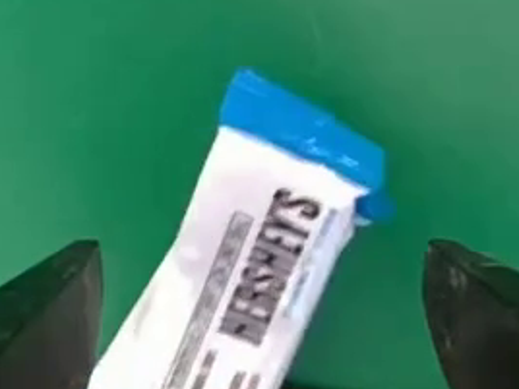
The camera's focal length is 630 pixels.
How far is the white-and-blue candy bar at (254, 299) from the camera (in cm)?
12.7
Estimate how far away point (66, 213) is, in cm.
15.2
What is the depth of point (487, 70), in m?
0.132
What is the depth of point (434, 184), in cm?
13.7
